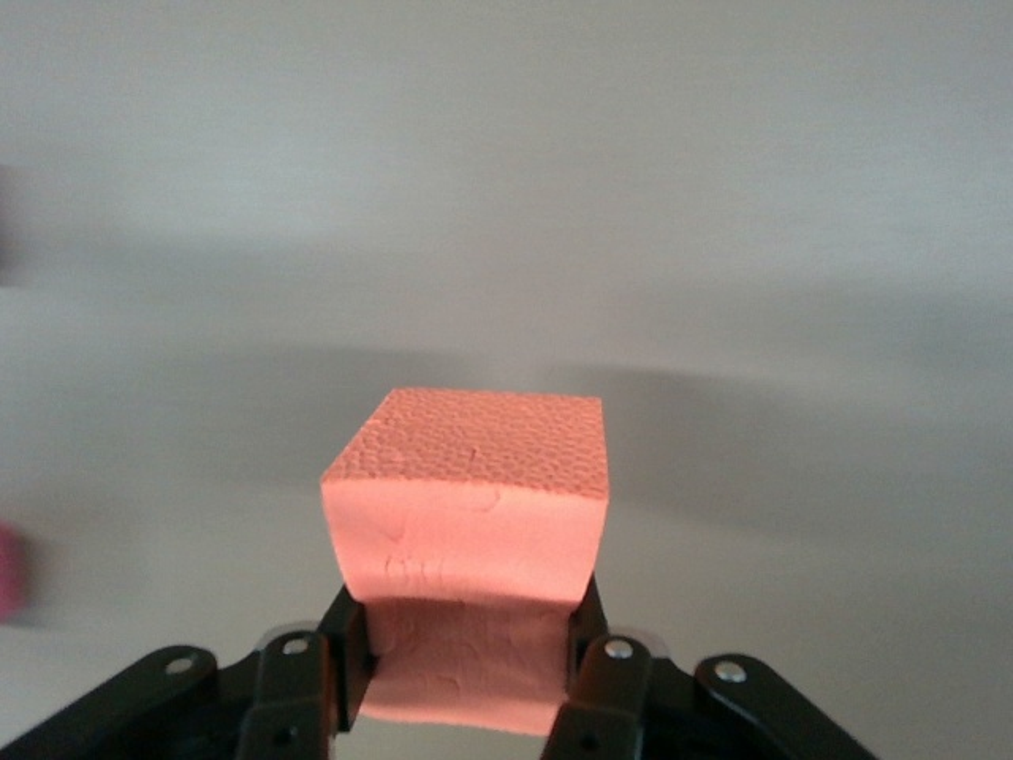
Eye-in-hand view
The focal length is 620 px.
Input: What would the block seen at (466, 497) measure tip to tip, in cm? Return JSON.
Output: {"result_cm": 8.2}
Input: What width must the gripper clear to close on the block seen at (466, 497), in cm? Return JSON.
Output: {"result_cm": 5.5}
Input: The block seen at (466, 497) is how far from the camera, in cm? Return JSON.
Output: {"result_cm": 12.5}
